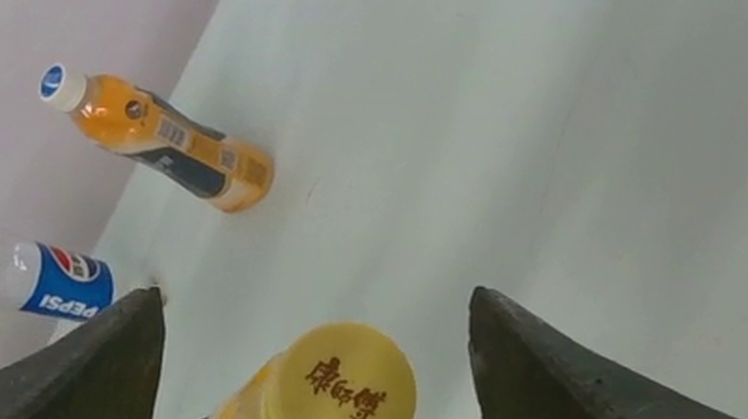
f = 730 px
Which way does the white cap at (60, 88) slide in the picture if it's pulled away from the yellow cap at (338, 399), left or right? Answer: Left.
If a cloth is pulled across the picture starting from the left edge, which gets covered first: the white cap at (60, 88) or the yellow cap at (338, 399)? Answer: The white cap.
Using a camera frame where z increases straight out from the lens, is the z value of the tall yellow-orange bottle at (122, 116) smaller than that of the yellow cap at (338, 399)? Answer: No.
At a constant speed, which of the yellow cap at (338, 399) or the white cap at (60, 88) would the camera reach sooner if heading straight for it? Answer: The yellow cap.
